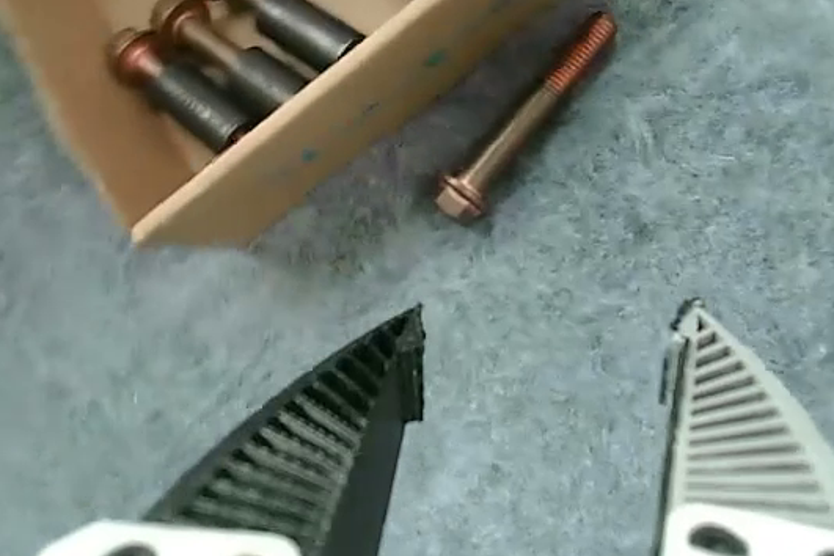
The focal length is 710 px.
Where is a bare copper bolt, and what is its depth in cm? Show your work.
Position in the image: (460, 197)
Edges: (446, 213), (616, 29)
Apparent size = √((616 − 446)² + (213 − 29)²) = 251 px
Physical size ≈ 7.4 cm
Depth = focal length × physical size ÷ apparent size = 710 × 7.4 ÷ 251 = 20.9 cm
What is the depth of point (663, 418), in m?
0.199
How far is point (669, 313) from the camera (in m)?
0.201
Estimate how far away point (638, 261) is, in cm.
20.5
